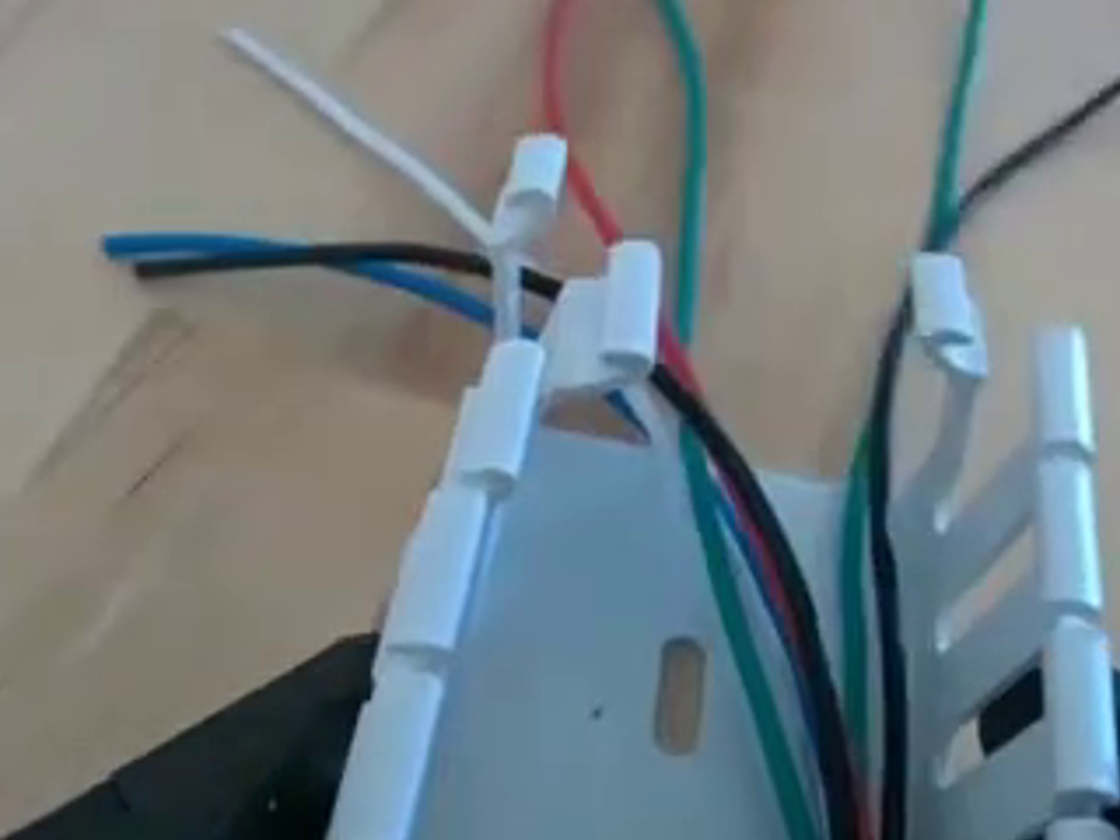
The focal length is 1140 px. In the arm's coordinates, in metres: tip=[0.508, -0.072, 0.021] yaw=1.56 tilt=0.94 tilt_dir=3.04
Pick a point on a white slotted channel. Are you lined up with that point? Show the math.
White slotted channel: pixel (631, 806)
Where the gripper would land, going straight down: (680, 753)
Error right in the image ≈ -0.006 m
Error up in the image ≈ -0.006 m
Image right, in the arm's axes = (cos(yaw), sin(yaw)) = (cos(1.56), sin(1.56)) = (0.011, 1.000)
Image up, in the arm's axes = (-sin(yaw), cos(yaw)) = (-1.000, 0.011)
Move = error right × image right + error up × image up = -0.006 × (0.011, 1.000) + (-0.006) × (-1.000, 0.011) = (0.006, -0.006) m
Target = tip + move = (0.508, -0.072) + (0.006, -0.006) = (0.514, -0.078) m
Distance to move = √(0.006² + (-0.006)²) = 0.008 m
Lined up (within 0.02 m)? 0.008 < 0.02, so yes
